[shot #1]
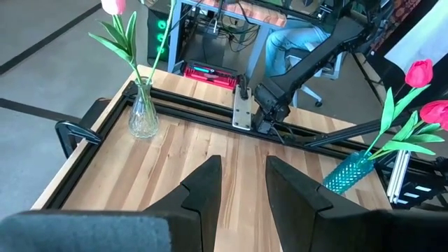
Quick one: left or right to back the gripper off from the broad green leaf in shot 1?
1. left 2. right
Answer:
1
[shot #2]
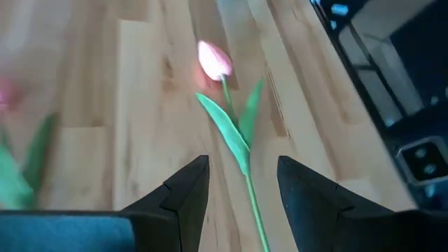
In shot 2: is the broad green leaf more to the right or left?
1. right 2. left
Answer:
2
